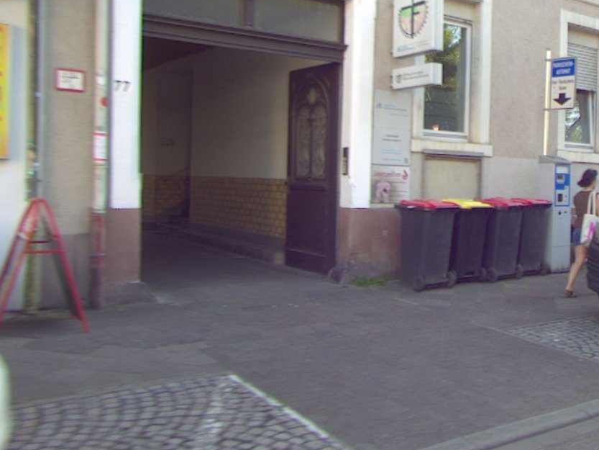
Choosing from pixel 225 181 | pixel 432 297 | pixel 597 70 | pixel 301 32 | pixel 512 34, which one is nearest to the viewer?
pixel 432 297

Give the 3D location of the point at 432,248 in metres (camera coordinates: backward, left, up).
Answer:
(-8.56, -1.61, -0.28)

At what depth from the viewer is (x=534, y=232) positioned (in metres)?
9.56

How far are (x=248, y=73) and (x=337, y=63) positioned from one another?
307cm

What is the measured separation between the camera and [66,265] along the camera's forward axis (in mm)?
6704

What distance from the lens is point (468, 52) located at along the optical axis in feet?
32.6

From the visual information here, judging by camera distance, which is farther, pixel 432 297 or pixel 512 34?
pixel 512 34

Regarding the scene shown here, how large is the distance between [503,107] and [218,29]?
433 cm

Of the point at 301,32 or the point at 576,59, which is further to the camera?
the point at 576,59

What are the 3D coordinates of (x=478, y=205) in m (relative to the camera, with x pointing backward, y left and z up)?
(-8.89, -2.28, 0.23)

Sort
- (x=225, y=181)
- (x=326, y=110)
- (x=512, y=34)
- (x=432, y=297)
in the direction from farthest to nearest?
(x=225, y=181), (x=512, y=34), (x=326, y=110), (x=432, y=297)

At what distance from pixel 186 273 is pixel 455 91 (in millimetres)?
4390

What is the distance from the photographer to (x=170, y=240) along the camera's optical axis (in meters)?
13.1

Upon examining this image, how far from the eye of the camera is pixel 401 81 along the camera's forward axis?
8906 millimetres

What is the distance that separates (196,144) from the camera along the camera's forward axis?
1394 cm

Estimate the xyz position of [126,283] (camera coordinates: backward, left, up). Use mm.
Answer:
(-7680, 1707, -554)

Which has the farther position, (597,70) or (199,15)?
(597,70)

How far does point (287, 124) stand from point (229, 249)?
2.34 m

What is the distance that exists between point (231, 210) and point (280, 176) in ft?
6.33

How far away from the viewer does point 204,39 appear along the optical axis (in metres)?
8.20

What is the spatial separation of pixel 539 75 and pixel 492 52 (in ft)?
3.26

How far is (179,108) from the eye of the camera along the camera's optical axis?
53.1 ft

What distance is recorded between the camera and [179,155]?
53.1ft
